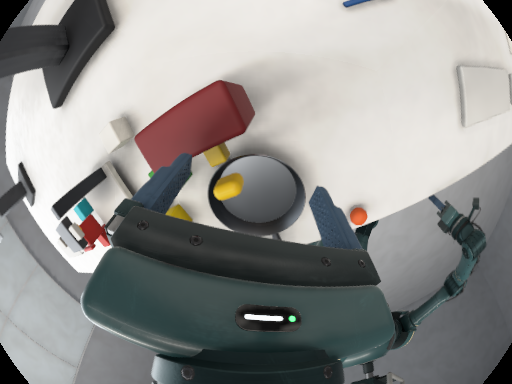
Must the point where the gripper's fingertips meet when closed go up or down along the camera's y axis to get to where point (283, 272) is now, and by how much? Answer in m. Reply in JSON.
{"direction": "down", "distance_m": 0.038}

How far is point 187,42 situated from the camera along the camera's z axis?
21.3cm

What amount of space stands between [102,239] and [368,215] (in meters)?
0.794

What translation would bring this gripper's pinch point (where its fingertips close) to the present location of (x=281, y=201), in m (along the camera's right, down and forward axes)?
(0.054, 0.030, 0.211)

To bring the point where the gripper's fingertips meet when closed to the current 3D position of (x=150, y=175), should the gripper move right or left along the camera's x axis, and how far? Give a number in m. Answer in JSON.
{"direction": "left", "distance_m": 0.194}

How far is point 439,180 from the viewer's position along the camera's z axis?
1.000ft

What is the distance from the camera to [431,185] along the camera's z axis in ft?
1.036

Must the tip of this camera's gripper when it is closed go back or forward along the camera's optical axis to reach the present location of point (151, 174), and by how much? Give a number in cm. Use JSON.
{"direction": "forward", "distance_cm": 13.8}

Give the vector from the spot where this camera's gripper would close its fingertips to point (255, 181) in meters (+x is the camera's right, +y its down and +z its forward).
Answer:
(0.000, -0.010, 0.191)

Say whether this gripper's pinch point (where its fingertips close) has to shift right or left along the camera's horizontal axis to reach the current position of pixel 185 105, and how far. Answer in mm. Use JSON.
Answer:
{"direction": "left", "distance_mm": 63}

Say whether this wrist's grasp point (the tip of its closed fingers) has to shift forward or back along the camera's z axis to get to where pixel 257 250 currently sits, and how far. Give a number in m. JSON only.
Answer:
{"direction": "back", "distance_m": 0.091}

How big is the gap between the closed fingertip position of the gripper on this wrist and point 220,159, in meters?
0.083

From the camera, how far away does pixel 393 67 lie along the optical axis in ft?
0.661

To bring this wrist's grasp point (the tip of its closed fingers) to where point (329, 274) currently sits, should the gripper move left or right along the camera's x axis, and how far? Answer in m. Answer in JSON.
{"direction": "right", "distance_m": 0.029}

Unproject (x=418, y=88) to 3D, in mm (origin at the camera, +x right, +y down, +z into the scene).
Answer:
(327, -208, 209)

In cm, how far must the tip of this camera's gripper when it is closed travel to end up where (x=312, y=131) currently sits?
19.4

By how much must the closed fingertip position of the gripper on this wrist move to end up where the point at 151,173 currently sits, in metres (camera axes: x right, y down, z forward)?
(-0.190, -0.023, 0.137)
